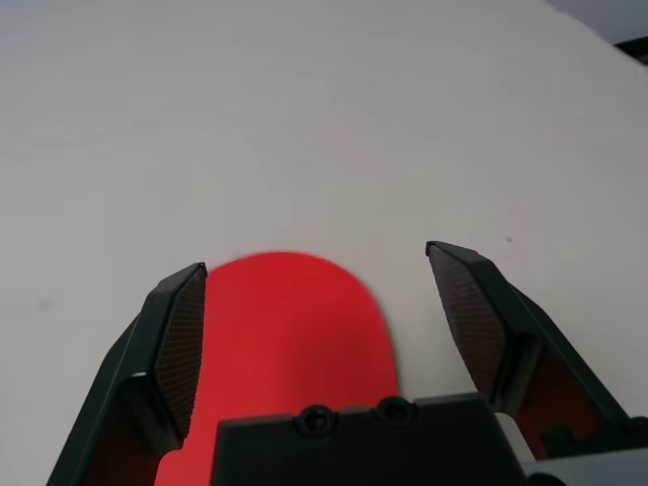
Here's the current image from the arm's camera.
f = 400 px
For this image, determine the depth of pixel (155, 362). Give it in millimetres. 83 millimetres
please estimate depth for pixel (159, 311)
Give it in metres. 0.097 metres
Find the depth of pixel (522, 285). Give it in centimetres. 24.0 centimetres
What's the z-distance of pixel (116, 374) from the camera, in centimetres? 8.0 centimetres
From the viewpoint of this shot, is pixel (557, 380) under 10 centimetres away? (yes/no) yes
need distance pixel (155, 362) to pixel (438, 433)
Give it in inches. 2.2 inches
